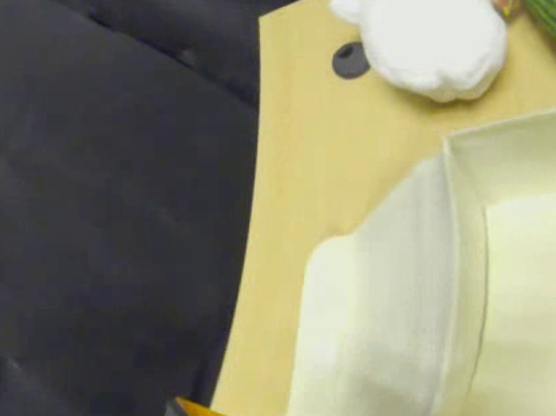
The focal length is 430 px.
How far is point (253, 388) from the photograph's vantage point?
455mm

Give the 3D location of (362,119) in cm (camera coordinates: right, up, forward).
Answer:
(10.9, 11.6, 50.5)

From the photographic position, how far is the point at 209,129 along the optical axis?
893 millimetres

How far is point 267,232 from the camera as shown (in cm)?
53.4

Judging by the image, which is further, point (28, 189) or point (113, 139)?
point (113, 139)

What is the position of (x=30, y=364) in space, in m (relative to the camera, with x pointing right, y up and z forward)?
(-0.426, -0.339, 0.646)

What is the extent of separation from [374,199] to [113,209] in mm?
494

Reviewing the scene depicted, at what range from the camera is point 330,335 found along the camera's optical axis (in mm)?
426

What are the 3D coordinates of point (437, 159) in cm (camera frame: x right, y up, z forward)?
(17.1, 5.3, 41.9)

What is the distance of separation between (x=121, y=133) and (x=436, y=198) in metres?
0.577

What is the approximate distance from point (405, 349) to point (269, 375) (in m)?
0.169

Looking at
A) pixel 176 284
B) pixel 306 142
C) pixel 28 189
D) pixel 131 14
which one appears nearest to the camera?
pixel 306 142

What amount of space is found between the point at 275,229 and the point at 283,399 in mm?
226

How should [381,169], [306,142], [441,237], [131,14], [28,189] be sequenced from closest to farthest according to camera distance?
[441,237] → [381,169] → [306,142] → [28,189] → [131,14]

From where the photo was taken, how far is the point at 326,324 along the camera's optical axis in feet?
1.429

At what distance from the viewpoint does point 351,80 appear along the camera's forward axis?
535 millimetres

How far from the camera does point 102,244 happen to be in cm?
73.2

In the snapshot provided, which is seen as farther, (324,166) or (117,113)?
(117,113)

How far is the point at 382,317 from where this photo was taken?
15.34 inches

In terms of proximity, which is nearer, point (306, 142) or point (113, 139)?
point (306, 142)

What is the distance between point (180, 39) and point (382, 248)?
2.072 feet

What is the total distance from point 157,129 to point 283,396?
0.601 meters

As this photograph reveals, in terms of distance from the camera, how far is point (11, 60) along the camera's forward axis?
1.917ft
